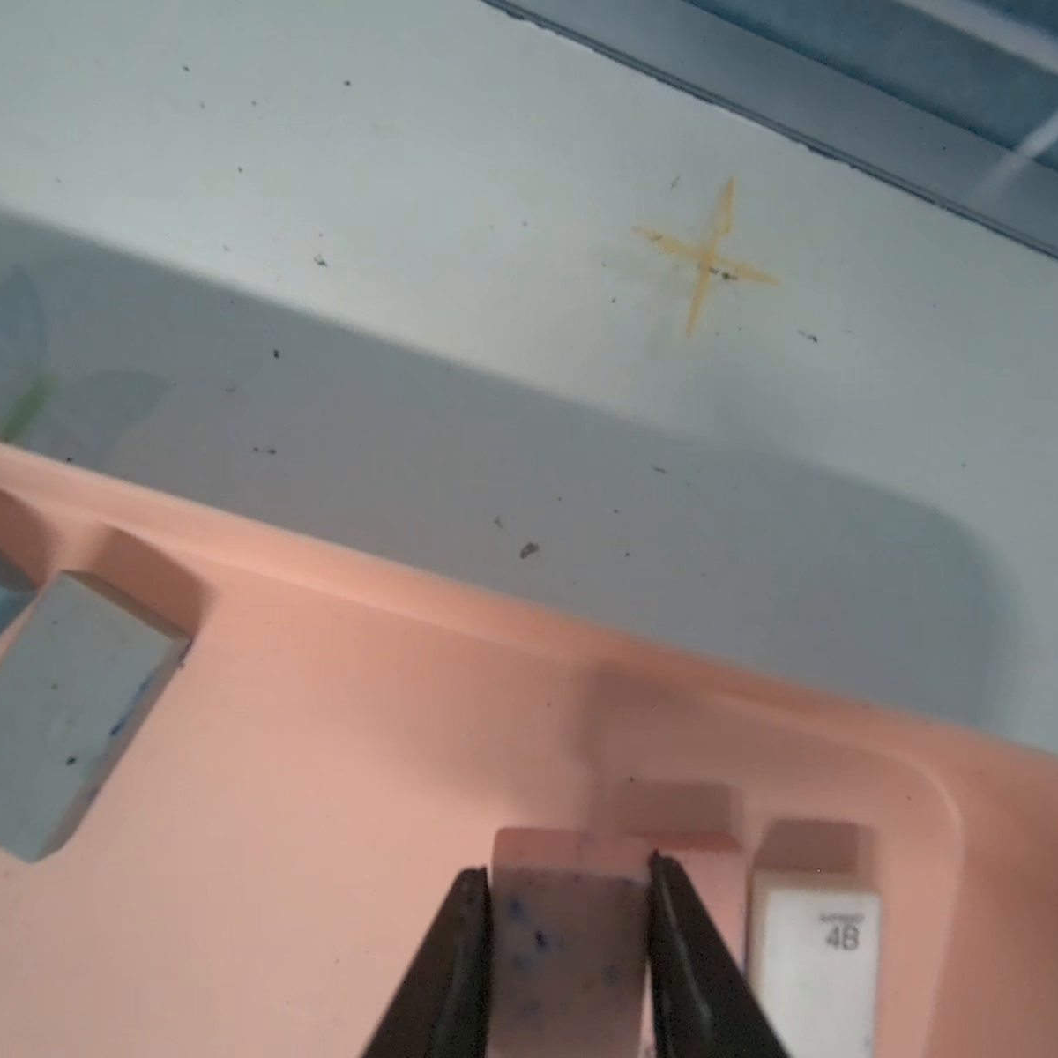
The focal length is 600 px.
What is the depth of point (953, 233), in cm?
15.2
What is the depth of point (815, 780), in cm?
13.5
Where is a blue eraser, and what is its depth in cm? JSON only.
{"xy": [25, 762], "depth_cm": 11.2}
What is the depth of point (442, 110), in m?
0.14
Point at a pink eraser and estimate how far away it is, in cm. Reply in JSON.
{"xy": [571, 883], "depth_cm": 8.4}
